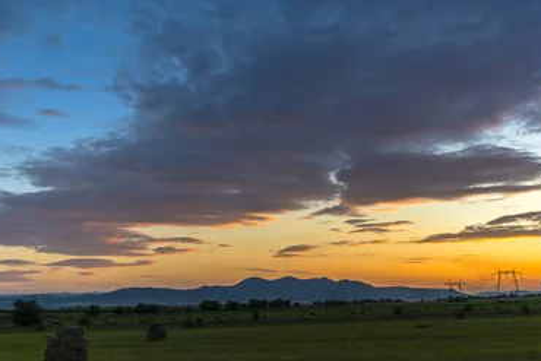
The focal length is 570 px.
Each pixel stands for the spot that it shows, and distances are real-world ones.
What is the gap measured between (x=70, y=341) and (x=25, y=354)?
37.7 ft

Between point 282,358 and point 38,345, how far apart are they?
3307cm

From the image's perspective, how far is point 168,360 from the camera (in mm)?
23357

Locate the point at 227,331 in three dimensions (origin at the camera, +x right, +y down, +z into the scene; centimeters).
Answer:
(-515, 1830, 6886)

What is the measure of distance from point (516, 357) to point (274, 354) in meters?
10.7

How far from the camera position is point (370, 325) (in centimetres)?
7057

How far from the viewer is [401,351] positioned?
24.1 metres

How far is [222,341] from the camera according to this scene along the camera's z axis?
138 feet

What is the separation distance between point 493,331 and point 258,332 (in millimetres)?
25844

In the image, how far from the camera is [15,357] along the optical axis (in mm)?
31531

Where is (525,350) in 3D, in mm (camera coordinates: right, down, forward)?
(9982, 6653, 21265)

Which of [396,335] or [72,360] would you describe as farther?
[396,335]

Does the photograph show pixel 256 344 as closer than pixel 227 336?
Yes

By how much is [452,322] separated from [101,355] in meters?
53.2

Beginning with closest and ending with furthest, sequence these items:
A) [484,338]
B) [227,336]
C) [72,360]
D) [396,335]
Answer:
[72,360] → [484,338] → [396,335] → [227,336]

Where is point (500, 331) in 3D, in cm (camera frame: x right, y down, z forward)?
(1737, 1140, 4127)

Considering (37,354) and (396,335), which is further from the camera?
(396,335)

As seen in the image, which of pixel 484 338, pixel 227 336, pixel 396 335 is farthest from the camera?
pixel 227 336

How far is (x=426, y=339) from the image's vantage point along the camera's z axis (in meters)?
33.9

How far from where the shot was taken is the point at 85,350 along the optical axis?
2583cm

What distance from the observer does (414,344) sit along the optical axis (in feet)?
96.5

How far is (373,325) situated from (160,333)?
101ft
